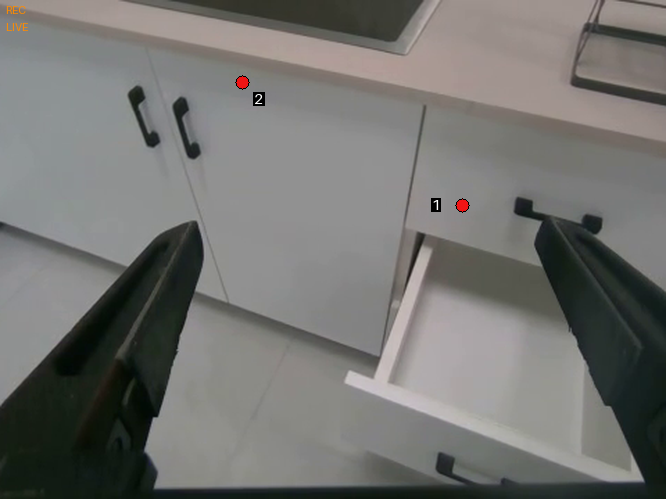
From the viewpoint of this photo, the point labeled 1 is 58.6 centimeters away.
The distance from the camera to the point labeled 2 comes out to 56.5 centimeters.
